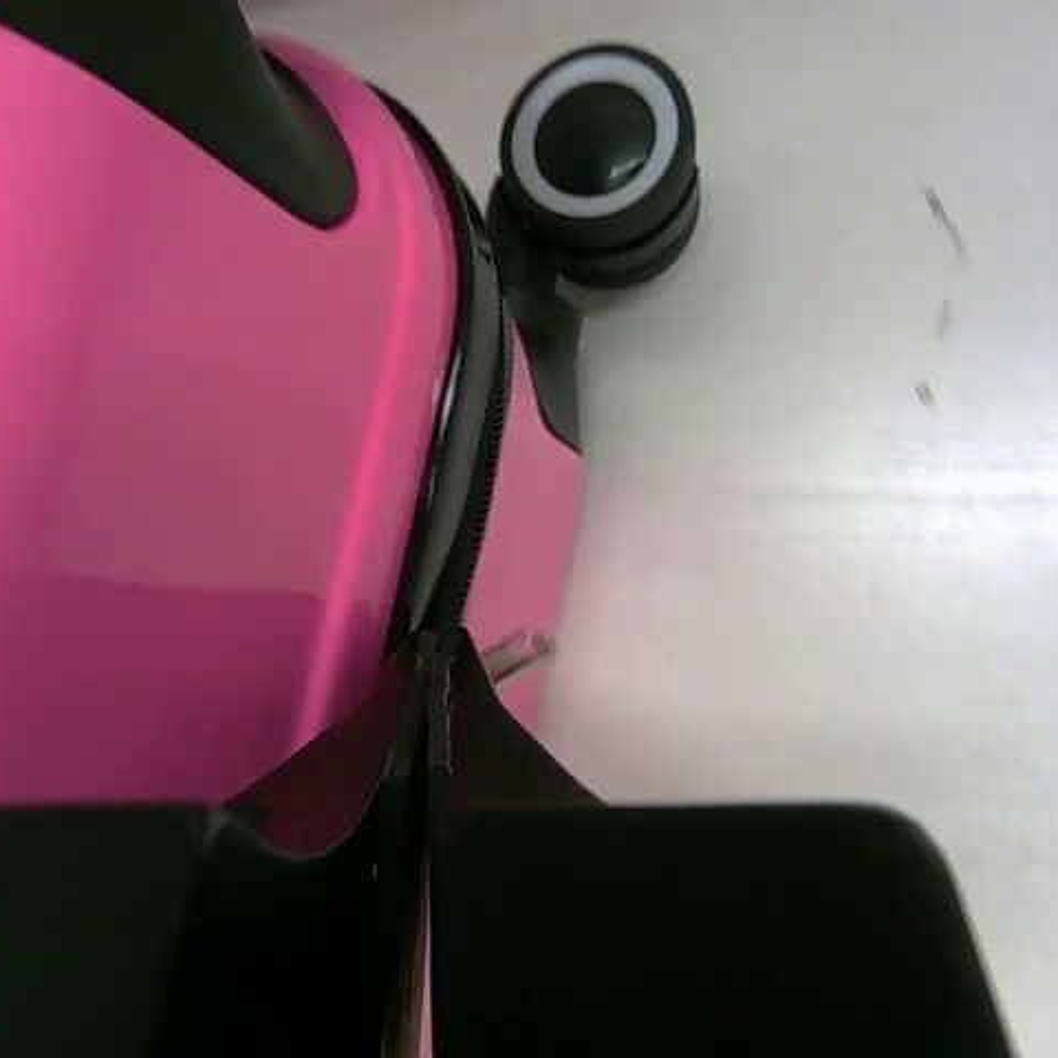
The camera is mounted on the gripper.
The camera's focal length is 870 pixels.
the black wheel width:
5.2 centimeters
